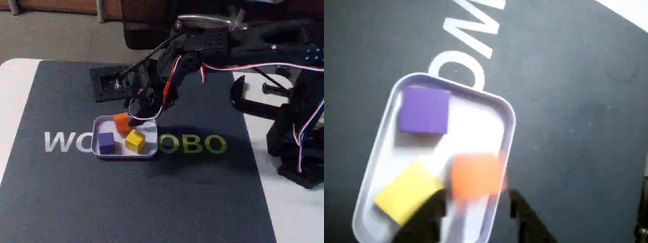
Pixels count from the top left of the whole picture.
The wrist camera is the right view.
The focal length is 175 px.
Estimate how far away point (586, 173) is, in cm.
14.3
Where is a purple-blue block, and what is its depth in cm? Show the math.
Location: (424, 110)
Opposite edges: (401, 108), (448, 112)
Size in the image = sqrt((448 - 401)**2 + (112 - 108)**2) = 47 px
True size ~ 2.3 cm
Depth = focal length * true size / size in the image = 175 * 2.3 / 47 = 8.6 cm
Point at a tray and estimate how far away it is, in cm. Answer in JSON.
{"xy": [470, 121], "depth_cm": 11.3}
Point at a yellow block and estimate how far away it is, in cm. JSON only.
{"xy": [405, 197], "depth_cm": 9.6}
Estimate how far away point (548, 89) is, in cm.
12.9
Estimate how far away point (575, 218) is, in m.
0.141
